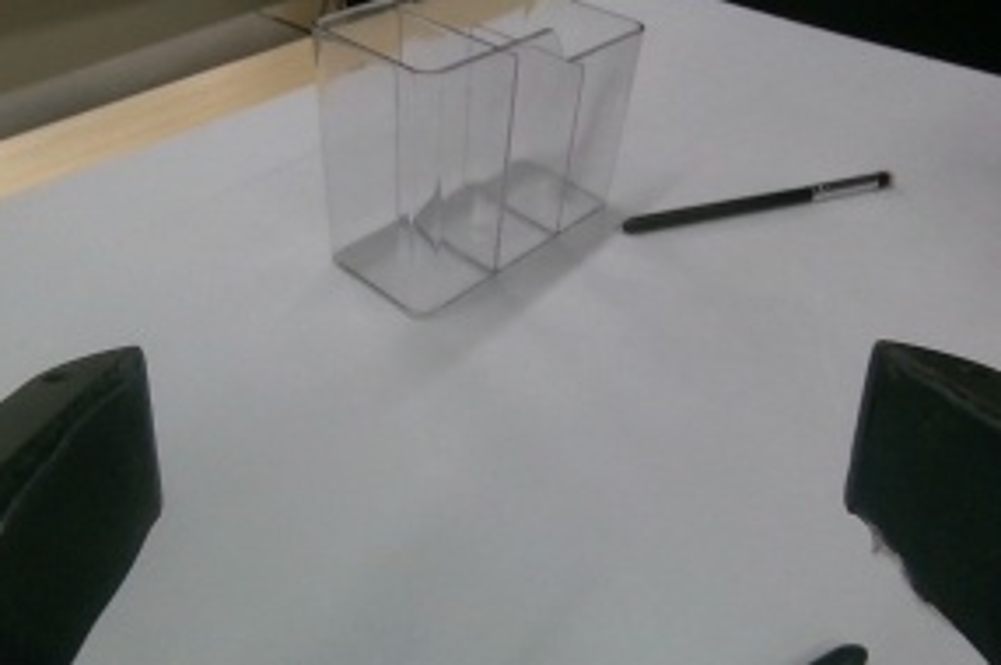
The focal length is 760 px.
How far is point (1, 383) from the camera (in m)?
0.266
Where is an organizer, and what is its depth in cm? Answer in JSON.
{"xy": [474, 68], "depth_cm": 24.2}
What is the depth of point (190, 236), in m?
0.335
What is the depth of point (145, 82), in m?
1.509
